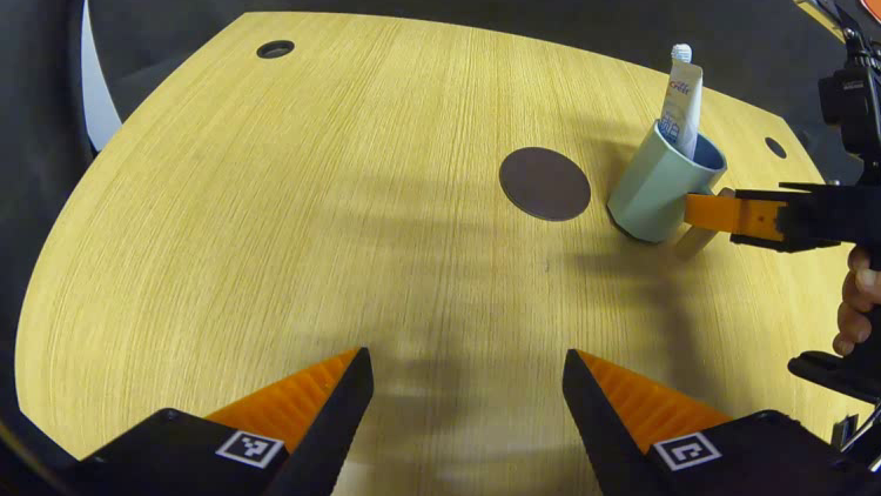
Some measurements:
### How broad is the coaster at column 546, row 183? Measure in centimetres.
8.8 centimetres or so.

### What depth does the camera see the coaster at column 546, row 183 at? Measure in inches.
Depth: 12.9 inches.

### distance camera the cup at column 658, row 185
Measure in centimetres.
It's 26.1 centimetres away.

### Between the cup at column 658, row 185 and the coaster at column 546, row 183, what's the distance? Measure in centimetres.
Straight line: 10.0 centimetres.

